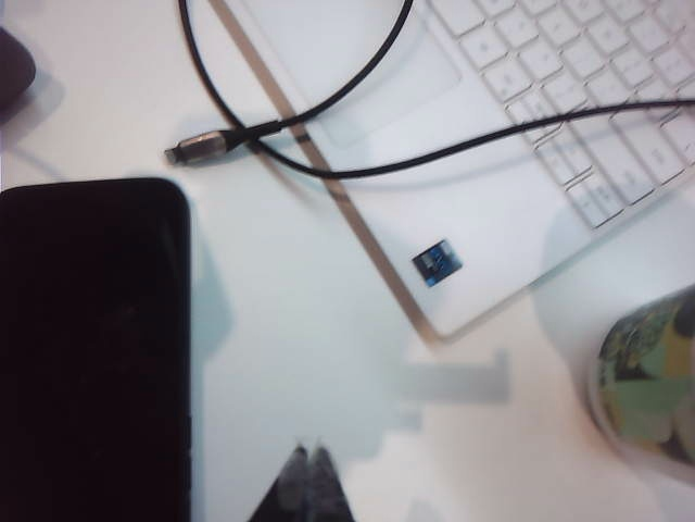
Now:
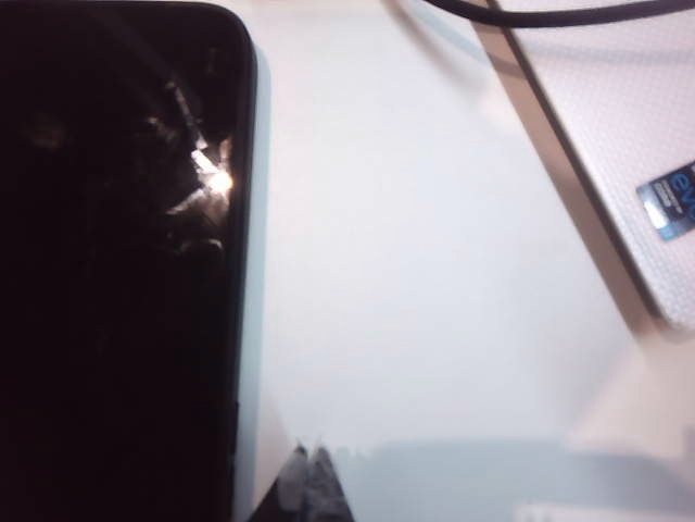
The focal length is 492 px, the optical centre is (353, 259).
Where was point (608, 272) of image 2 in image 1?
[405, 308]
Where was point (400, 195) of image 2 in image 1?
[283, 275]
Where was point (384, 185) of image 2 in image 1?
[274, 270]
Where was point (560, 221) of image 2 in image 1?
[376, 282]
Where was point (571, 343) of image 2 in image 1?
[388, 351]
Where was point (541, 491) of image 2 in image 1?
[379, 440]
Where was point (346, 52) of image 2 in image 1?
[245, 195]
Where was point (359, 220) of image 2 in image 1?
[260, 292]
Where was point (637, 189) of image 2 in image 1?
[412, 260]
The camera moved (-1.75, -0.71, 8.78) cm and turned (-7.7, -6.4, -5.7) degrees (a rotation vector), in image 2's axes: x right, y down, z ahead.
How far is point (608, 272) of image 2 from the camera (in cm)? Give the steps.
Match in image 1: (405, 308)
Lens distortion: small
Corrected for the turn = (405, 308) rotated by (7.7, 6.4, 5.7) degrees = (459, 250)
Shift in x = 459 - 608 = -149 px
Pixels from centre = 459 - 353 = 106 px
Depth = (focal length · move right - pixels from centre · move ahead) / shift = (492 · (-1.75) - 106 · 8.78) / (-149) = (-861 - 930.68) / (-149) = -1791.68 / (-149) = 12.0 cm
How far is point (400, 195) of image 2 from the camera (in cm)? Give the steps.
Match in image 1: (283, 275)
Lens distortion: small
Corrected for the turn = (283, 275) rotated by (7.7, 6.4, 5.7) degrees = (340, 205)
Shift in x = 340 - 400 = -60 px
Pixels from centre = 340 - 353 = -13 px
Depth = (focal length · move right - pixels from centre · move ahead) / shift = (492 · (-1.75) - (-13) · 8.78) / (-60) = (-861 - (-114.14)) / (-60) = -746.86 / (-60) = 12.4 cm
